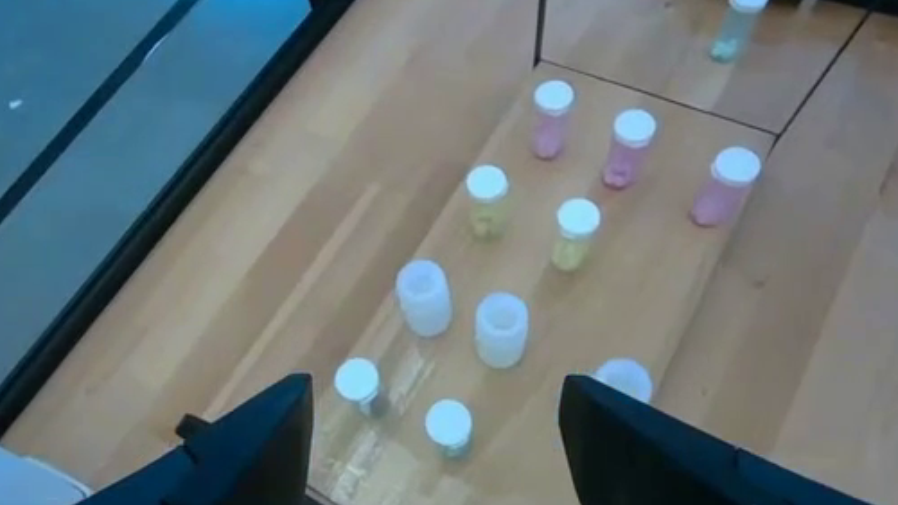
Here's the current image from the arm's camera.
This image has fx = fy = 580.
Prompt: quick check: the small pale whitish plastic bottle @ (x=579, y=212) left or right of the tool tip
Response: Right

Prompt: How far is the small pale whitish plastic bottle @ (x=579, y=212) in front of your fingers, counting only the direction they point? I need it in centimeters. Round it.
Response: 28 cm

